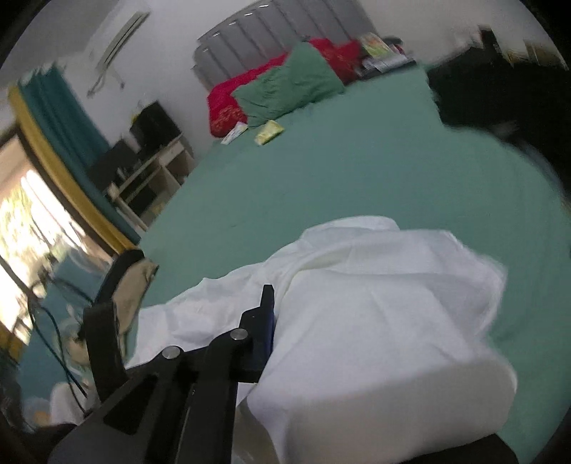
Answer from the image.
What depth does the camera see the spot at x=145, y=280 at?
That's 0.448m.
What depth does the camera see the spot at x=427, y=154 at?
That's 0.281m.
What depth does the camera see the spot at x=145, y=210 at?
That's 1.654m.
What depth does the camera see the spot at x=344, y=200 at?
That's 0.313m.
What depth does the camera see the spot at x=288, y=218 at?
That's 0.354m.
What depth does the camera see the spot at x=351, y=88 at?
That's 0.814m.
Tell me the distance from the viewpoint to the spot at x=122, y=326.
Roughly 0.362m.
